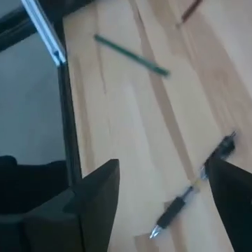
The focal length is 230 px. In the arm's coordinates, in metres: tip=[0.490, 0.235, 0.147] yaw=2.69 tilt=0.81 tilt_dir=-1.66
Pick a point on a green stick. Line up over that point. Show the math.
Green stick: pixel (129, 55)
Spot straight below the gripper: (202, 195)
Error right in the picture ≈ -0.090 m
Error up in the picture ≈ 0.209 m
Picture right, in the arm's axes = (cos(yaw), sin(yaw)) = (cos(2.69), sin(2.69)) = (-0.900, 0.436)
Picture up, in the arm's axes = (-sin(yaw), cos(yaw)) = (-0.436, -0.900)
Move = error right · picture right + error up · picture up = -0.090 · (-0.900, 0.436) + 0.209 · (-0.436, -0.900) = (-0.010, -0.227) m
New position = tip + move = (0.490, 0.235) + (-0.010, -0.227) = (0.480, 0.008) m
Length of the move = √((-0.010)² + (-0.227)²) = 0.227 m
Lined up already (within 0.02 m)? 0.227 ≥ 0.02, so no
